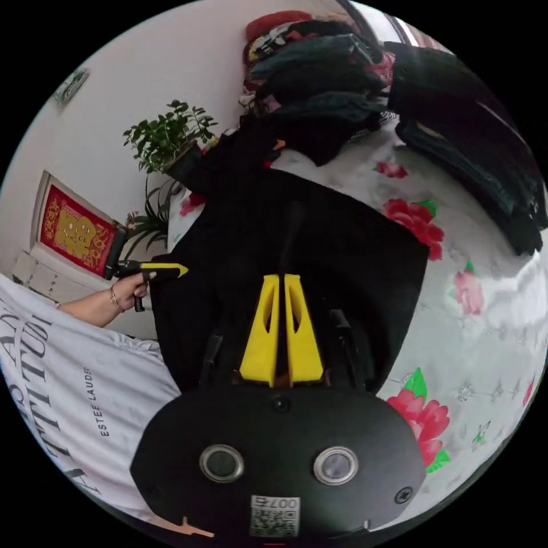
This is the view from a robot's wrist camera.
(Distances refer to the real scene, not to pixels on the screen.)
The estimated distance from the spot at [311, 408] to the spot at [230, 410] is 3 centimeters.
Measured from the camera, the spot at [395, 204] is 23 centimeters away.
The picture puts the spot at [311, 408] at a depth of 4 centimeters.
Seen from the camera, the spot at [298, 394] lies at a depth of 5 centimeters.
